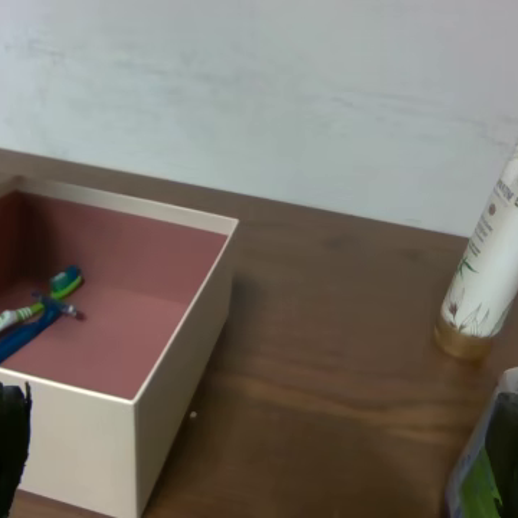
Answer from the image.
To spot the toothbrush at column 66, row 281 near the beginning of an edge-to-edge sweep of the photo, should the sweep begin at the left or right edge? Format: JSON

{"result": "left"}

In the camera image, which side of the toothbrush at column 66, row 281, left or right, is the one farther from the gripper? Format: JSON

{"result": "left"}

